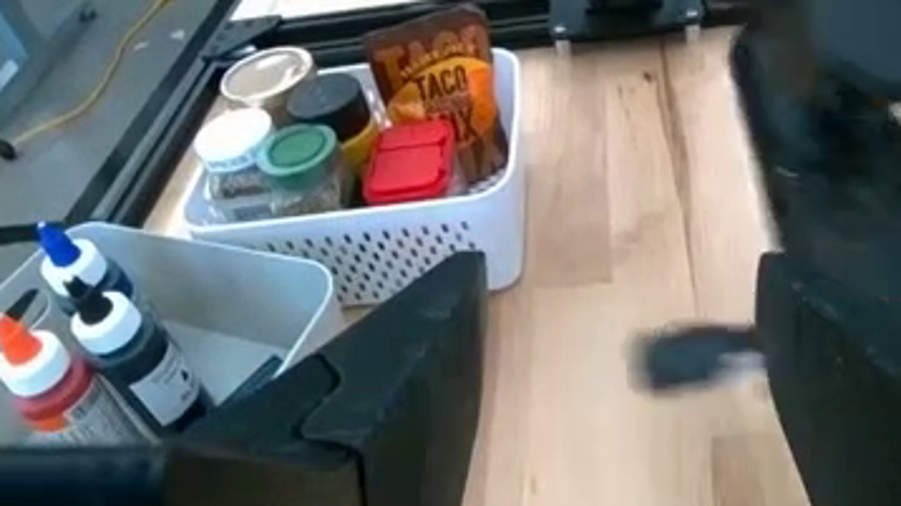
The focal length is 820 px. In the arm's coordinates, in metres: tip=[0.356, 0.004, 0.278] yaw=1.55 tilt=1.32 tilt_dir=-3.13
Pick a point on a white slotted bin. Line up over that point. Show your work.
White slotted bin: at (381, 245)
Where the gripper would land: below the picture
Error right in the picture: about -0.137 m
Error up in the picture: about 0.267 m
Picture right, in the arm's axes = (cos(yaw), sin(yaw)) = (cos(1.55), sin(1.55)) = (0.021, 1.000)
Picture up, in the arm's axes = (-sin(yaw), cos(yaw)) = (-1.000, 0.021)
Move = error right * picture right + error up * picture up = -0.137 * (0.021, 1.000) + 0.267 * (-1.000, 0.021) = (-0.270, -0.131) m
Target = tip + move = (0.356, 0.004) + (-0.270, -0.131) = (0.086, -0.127) m
Distance to move = sqrt((-0.270)^2 + (-0.131)^2) = 0.300 m
Lined up already (within 0.02 m)? 0.300 >= 0.02, so no
